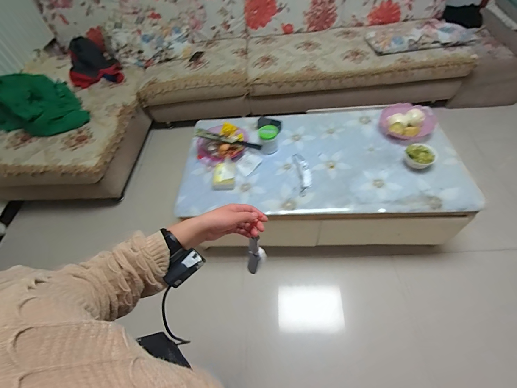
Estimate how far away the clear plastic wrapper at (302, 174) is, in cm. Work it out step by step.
Edges: (296, 153), (304, 194)
Real size ~ 19.1 cm
Size in the image = sqrt((304 - 296)**2 + (194 - 153)**2) = 42 px
Focal length ~ 260 px
Distance = focal length * real size / size in the image = 260 * 19.1 / 42 = 118.2 cm
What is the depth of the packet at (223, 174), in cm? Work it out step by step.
Edges: (226, 159), (226, 190)
Real size ~ 13.9 cm
Size in the image = 190 - 159 = 31 px
Distance = focal length * real size / size in the image = 260 * 13.9 / 31 = 116.6 cm
